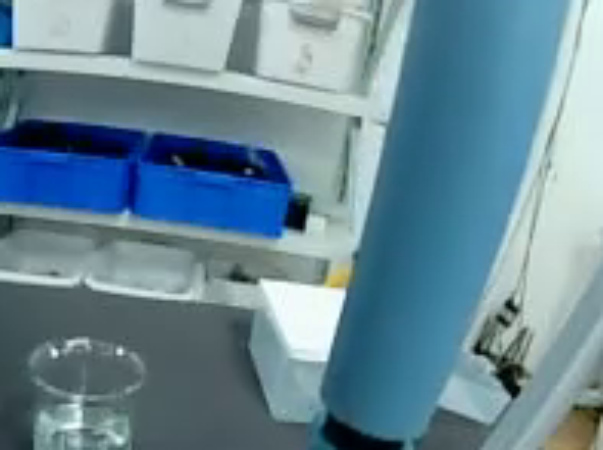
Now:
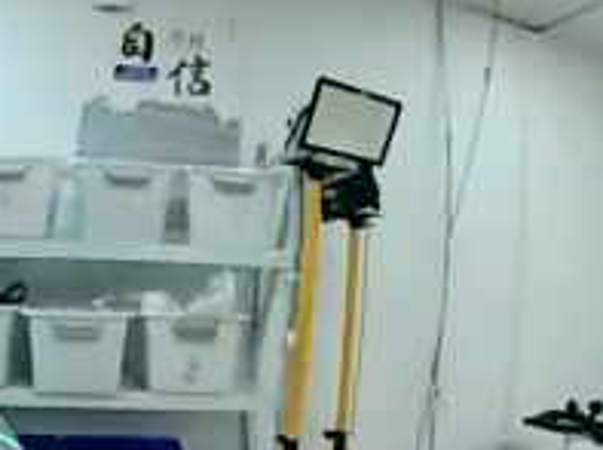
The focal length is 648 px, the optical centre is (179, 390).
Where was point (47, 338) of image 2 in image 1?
[153, 4]
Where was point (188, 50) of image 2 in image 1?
out of view
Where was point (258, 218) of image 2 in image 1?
out of view
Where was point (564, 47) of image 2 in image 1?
out of view
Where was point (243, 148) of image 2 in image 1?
out of view
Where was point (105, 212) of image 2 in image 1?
out of view
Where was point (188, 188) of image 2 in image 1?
out of view
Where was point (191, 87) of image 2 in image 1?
out of view
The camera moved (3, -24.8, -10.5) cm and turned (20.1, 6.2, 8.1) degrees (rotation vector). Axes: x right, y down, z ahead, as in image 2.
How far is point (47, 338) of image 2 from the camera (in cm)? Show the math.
In image 1: (153, 4)
Lens distortion: too large to triangulate
Estimated depth ≈ 170.0 cm
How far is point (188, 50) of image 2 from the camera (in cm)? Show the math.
In image 1: out of view, so can't triangulate
Estimated depth ≈ 220.1 cm
